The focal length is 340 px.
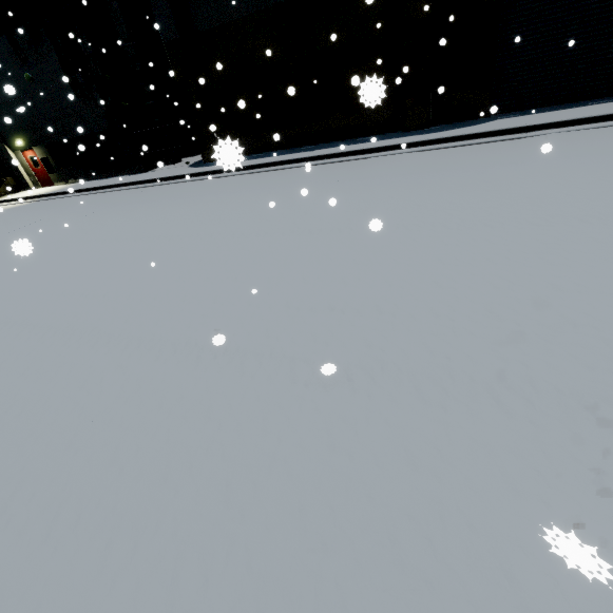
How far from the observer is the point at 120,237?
31.1 feet

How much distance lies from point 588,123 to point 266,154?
1165cm

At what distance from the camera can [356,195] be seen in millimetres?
8474

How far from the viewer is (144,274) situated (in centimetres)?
676

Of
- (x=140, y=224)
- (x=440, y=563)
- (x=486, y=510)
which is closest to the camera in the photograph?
(x=440, y=563)

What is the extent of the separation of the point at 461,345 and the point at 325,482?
193 cm

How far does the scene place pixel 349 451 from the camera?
8.81 ft

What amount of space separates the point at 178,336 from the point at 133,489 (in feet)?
7.04

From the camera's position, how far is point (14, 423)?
376 centimetres

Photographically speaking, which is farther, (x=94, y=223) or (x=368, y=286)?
(x=94, y=223)

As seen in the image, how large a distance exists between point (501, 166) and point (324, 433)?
326 inches

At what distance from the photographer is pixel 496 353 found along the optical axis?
128 inches

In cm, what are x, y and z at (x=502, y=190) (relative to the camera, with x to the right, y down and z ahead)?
(394, -233, 683)

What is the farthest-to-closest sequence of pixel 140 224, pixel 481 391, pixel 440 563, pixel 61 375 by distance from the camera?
pixel 140 224, pixel 61 375, pixel 481 391, pixel 440 563

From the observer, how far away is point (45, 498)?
2.87 metres

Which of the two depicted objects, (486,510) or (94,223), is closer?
(486,510)

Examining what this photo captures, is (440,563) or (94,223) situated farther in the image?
(94,223)

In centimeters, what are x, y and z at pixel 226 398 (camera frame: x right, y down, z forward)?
(-82, 94, 344)

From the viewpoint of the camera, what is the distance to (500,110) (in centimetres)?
1255

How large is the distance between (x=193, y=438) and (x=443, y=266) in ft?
12.7

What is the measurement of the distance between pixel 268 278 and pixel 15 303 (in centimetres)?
548

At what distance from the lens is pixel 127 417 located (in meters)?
3.50

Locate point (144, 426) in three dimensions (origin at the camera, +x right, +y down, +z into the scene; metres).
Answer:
(-1.62, 1.20, 3.34)
